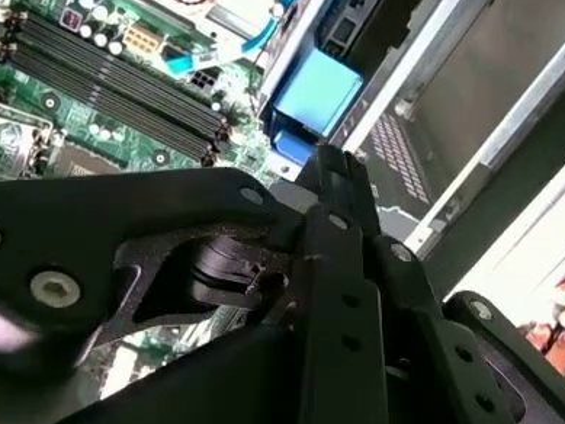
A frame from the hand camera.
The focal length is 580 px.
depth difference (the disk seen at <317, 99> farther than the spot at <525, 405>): 10 cm
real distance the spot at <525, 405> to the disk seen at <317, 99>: 13 cm
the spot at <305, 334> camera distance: 8 cm
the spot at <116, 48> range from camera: 33 cm
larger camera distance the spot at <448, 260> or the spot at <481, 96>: the spot at <481, 96>
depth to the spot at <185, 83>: 35 cm
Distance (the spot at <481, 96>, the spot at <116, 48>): 20 cm
